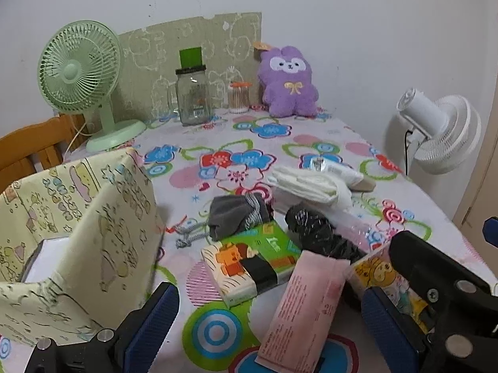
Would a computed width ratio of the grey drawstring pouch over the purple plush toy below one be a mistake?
no
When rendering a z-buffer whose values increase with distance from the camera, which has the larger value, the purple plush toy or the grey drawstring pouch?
the purple plush toy
